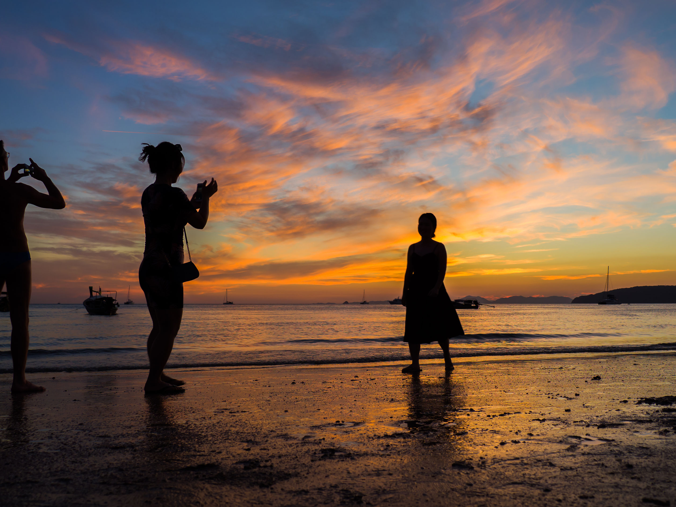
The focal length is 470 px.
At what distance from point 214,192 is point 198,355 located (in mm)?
7986

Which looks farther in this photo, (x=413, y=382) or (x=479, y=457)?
(x=413, y=382)

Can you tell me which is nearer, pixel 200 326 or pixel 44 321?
pixel 200 326

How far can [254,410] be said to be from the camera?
3.74m

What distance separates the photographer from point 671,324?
32242 millimetres

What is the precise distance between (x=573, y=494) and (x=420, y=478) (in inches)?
23.8

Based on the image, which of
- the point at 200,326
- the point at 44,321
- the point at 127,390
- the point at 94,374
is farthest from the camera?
the point at 44,321

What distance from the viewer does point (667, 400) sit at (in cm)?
384

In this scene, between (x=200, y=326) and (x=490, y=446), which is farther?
(x=200, y=326)

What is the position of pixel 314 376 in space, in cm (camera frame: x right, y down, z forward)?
(-30, 162, 618)

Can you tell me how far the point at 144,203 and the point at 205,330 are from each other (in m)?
25.9

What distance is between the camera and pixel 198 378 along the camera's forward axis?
6.06 metres

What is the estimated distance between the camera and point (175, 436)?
2874 millimetres

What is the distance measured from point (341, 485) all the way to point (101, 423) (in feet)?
6.97

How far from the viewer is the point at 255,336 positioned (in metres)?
24.4

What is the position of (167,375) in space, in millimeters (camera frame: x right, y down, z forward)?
(-1914, 1379, 5372)

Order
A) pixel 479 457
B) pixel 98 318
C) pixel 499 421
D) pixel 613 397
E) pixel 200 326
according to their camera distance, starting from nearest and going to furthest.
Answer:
pixel 479 457 < pixel 499 421 < pixel 613 397 < pixel 200 326 < pixel 98 318

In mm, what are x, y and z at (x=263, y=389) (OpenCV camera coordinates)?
(-772, 1432, 4960)

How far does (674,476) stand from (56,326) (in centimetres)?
4659

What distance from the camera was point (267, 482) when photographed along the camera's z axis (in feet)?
6.59

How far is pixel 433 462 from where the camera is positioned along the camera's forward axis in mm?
2252

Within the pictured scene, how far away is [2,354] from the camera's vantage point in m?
11.7

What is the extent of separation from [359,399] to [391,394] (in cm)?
40
